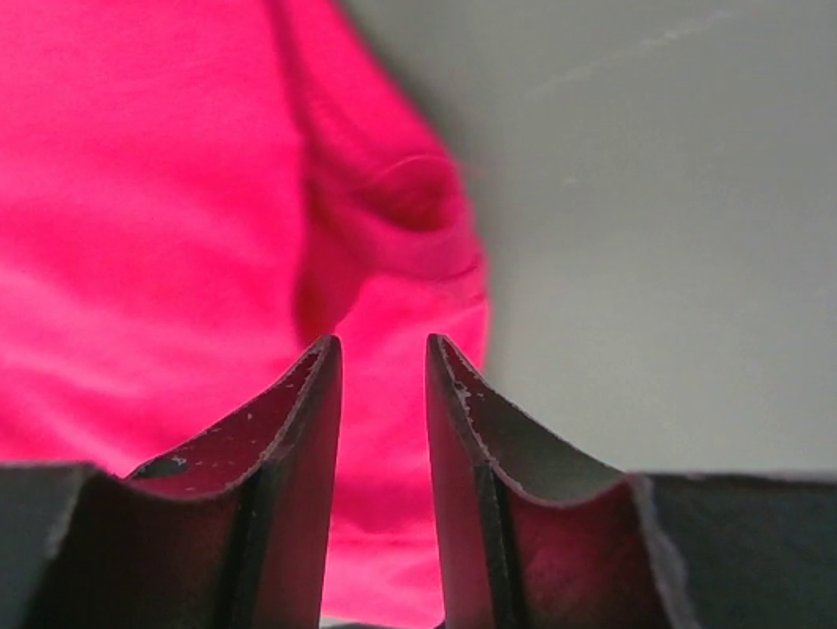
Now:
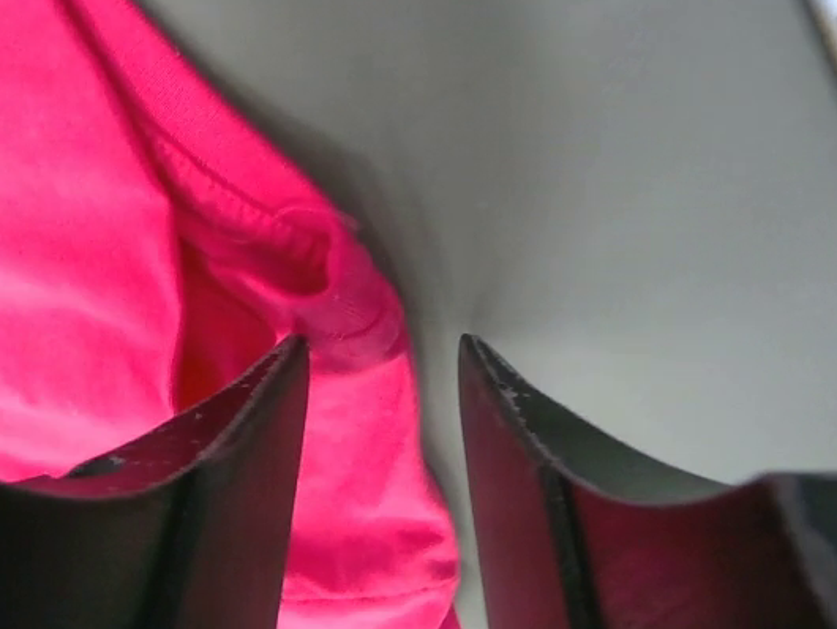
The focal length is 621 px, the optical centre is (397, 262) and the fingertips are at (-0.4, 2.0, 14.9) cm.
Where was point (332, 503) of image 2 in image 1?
[381, 450]
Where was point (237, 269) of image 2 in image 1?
[352, 209]
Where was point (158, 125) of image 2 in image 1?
[312, 75]
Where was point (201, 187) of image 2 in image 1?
[333, 133]
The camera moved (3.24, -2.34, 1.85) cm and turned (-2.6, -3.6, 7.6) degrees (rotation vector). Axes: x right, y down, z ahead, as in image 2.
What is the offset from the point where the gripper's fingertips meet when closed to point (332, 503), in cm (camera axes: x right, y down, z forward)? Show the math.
Same point in image 1: (381, 450)
Lens distortion: small
With the camera's turn undone = (381, 450) rotated by (2.6, 3.6, -7.6) degrees = (443, 418)
Parallax in x = 443 - 332 = 111 px
Pixels from centre = 443 - 397 = 46 px
Depth = (focal length * move right - pixels from centre * move ahead) / parallax = (621 * 3.24 - 46 * 1.85) / 111 = (2012.04 - 85.1) / 111 = 1926.94 / 111 = 17.4 cm
Right of the camera = (x - centre x) * depth / focal length = (332 - 397) * 17.4 / 621 = -1.8 cm
Down from the camera = (y - centre y) * depth / focal length = (503 - 262) * 17.4 / 621 = 6.8 cm
Offset = (right, down, depth) - fingertips = (-1.8, 6.8, 17.4) - (-0.4, 2.0, 14.9) = (-1.4, 4.8, 2.5) cm
Would the fingertips close on that exact spot? no
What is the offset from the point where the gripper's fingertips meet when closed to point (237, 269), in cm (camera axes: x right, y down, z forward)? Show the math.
Same point in image 1: (352, 209)
Lens distortion: small
With the camera's turn undone = (352, 209) rotated by (2.6, 3.6, -7.6) degrees = (382, 185)
Parallax in x = 382 - 237 = 145 px
Pixels from centre = 382 - 397 = -15 px
Depth = (focal length * move right - pixels from centre * move ahead) / parallax = (621 * 3.24 - (-15) * 1.85) / 145 = (2012.04 - (-27.75)) / 145 = 2039.79 / 145 = 14.1 cm
Right of the camera = (x - centre x) * depth / focal length = (237 - 397) * 14.1 / 621 = -3.6 cm
Down from the camera = (y - centre y) * depth / focal length = (269 - 262) * 14.1 / 621 = 0.2 cm
Offset = (right, down, depth) - fingertips = (-3.6, 0.2, 14.1) - (-0.4, 2.0, 14.9) = (-3.2, -1.8, -0.8) cm
Would the fingertips close on that exact spot? maybe
